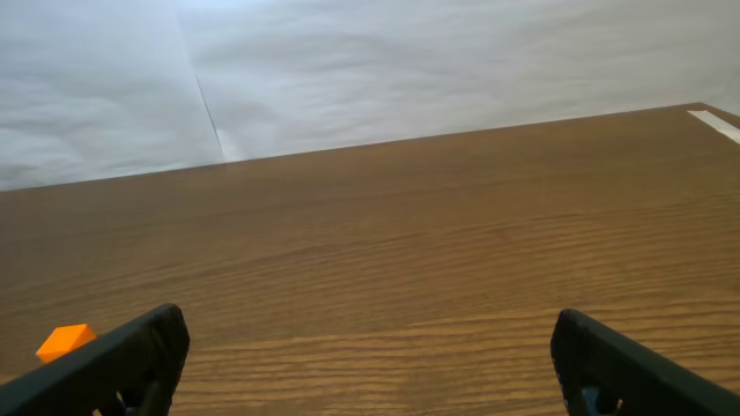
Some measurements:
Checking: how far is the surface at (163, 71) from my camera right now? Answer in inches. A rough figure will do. Around 22 inches.
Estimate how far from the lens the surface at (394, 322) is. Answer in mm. Around 314 millimeters.
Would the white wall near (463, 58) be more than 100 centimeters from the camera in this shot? No
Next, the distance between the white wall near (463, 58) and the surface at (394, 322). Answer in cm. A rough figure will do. Around 43 centimeters, point to point.
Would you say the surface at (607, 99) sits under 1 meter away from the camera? Yes
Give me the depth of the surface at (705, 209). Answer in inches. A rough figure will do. About 15 inches from the camera.
